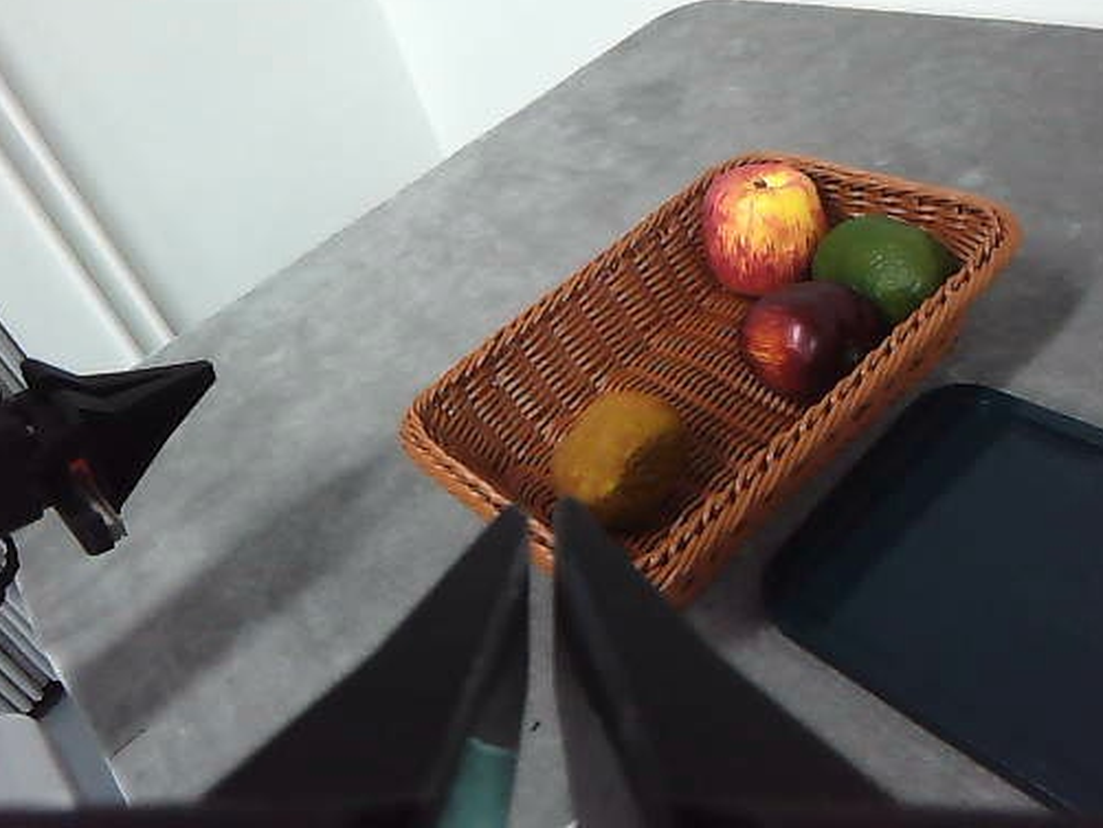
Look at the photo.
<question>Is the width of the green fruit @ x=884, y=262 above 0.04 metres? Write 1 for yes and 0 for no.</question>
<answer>1</answer>
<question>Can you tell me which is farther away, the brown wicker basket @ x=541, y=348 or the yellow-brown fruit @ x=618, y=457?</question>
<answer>The brown wicker basket</answer>
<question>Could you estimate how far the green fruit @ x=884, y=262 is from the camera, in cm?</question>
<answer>Around 49.1 centimetres</answer>
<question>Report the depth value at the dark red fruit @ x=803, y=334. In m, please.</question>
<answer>Around 0.472 metres</answer>
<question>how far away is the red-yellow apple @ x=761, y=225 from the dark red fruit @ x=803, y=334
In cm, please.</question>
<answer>Around 9.0 centimetres</answer>
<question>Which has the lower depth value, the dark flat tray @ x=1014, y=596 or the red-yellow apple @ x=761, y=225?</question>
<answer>The dark flat tray</answer>
